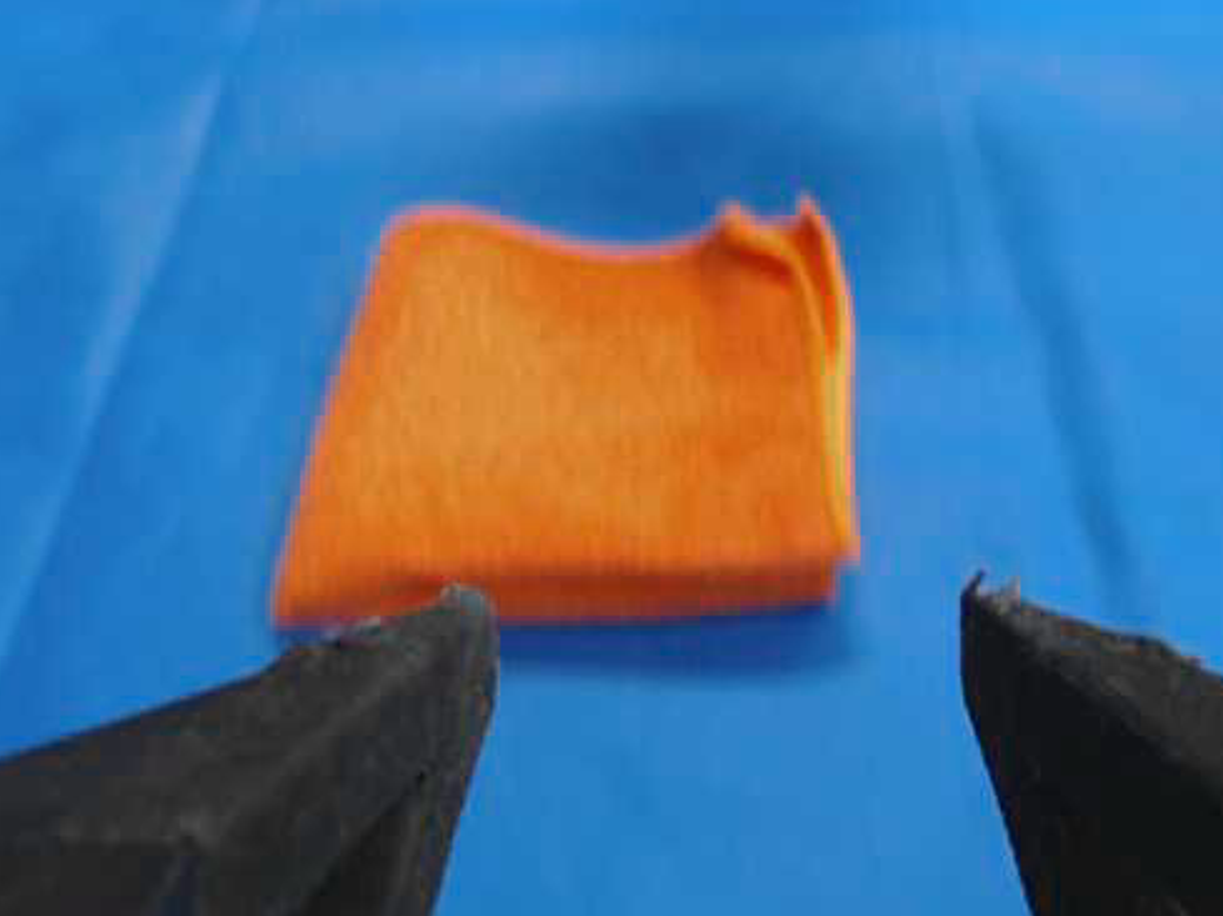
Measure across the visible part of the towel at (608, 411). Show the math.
Physical size: about 14.7 cm
Edges: (321, 419), (848, 405)
Size in pixels = sqrt((848 - 321)^2 + (419 - 405)^2) = 527 px
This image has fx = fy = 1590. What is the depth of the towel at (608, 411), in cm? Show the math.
Distance = focal length * physical size / size in pixels = 1590 * 14.7 / 527 = 44.4 cm
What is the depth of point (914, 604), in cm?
39.7
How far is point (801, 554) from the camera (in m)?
0.393
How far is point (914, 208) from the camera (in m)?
0.515
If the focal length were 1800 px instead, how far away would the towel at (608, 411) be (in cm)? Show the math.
Distance = focal length * physical size / size in pixels = 1800 * 14.7 / 527 = 50.2 cm
